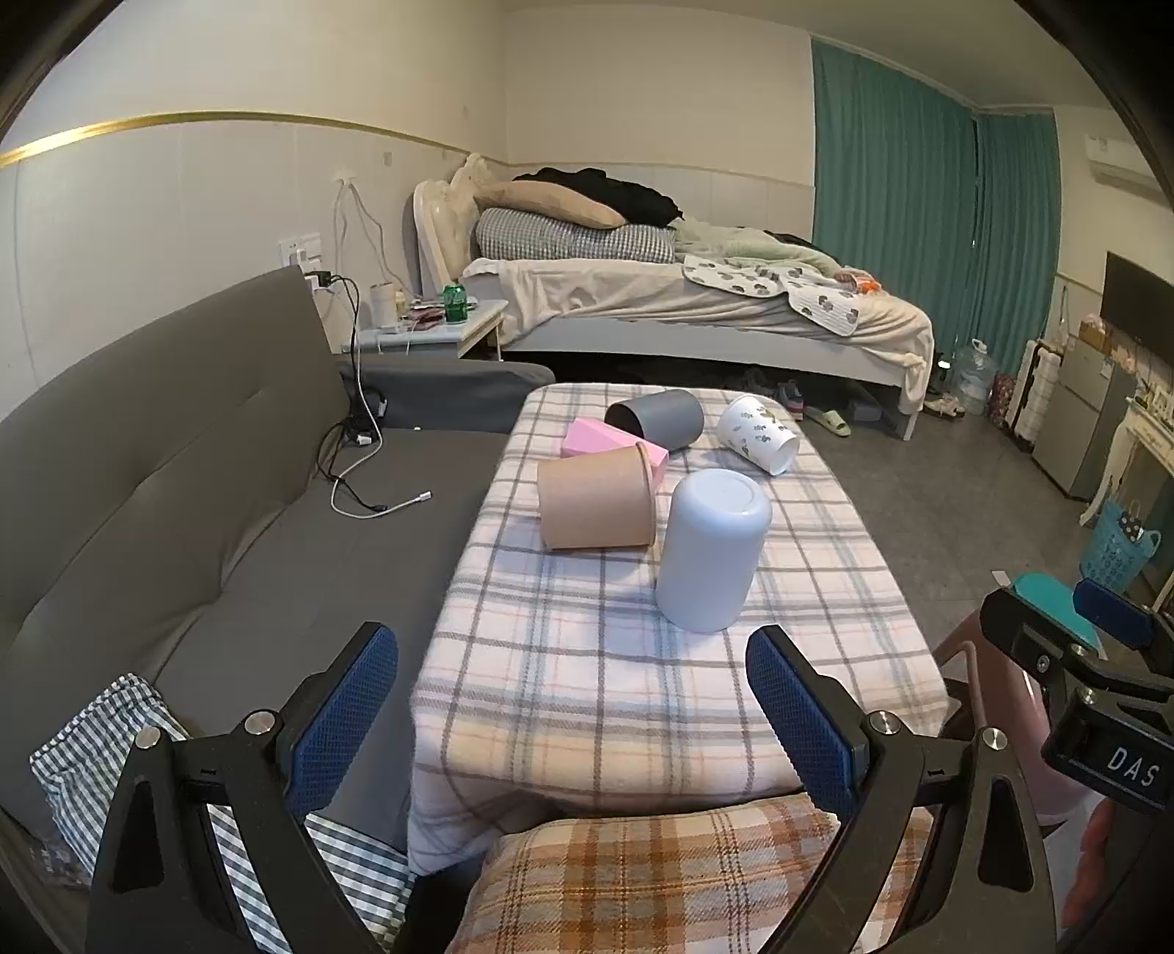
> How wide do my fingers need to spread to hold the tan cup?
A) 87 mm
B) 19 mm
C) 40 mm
A) 87 mm
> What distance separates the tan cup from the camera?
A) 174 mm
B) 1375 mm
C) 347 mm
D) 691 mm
C) 347 mm
